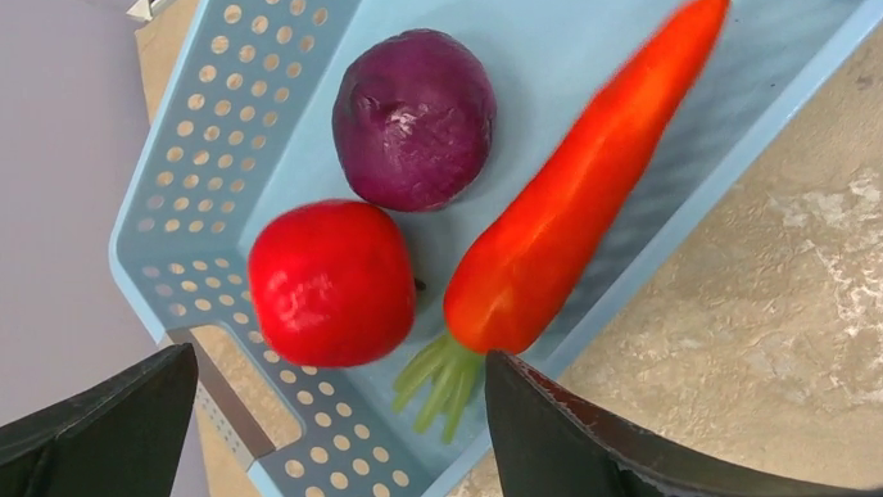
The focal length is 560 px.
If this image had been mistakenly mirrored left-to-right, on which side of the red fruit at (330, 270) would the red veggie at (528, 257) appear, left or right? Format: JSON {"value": "left"}
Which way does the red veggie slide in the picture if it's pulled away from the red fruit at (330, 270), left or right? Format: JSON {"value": "right"}
